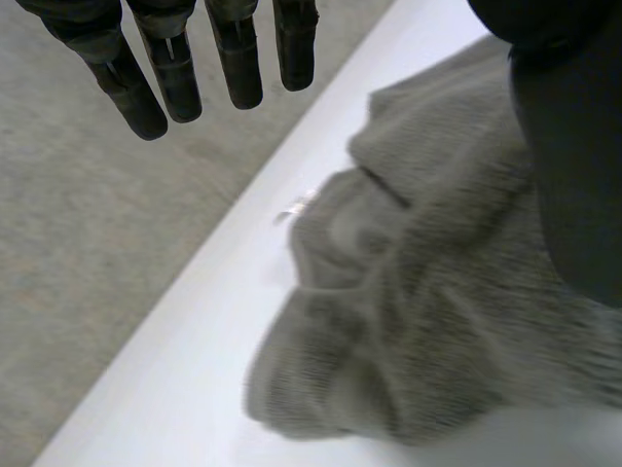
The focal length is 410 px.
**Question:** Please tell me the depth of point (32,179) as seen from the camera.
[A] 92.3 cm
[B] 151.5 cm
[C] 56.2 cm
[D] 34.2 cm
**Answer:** [C]

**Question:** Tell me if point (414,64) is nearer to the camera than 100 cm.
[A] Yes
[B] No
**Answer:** [A]

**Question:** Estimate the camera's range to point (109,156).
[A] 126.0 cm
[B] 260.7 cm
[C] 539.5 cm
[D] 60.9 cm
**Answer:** [D]

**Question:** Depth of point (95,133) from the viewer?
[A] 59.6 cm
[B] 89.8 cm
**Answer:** [A]

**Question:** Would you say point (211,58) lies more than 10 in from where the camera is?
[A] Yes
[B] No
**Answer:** [A]

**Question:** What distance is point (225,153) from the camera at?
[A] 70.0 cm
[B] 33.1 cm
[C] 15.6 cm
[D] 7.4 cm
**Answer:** [A]

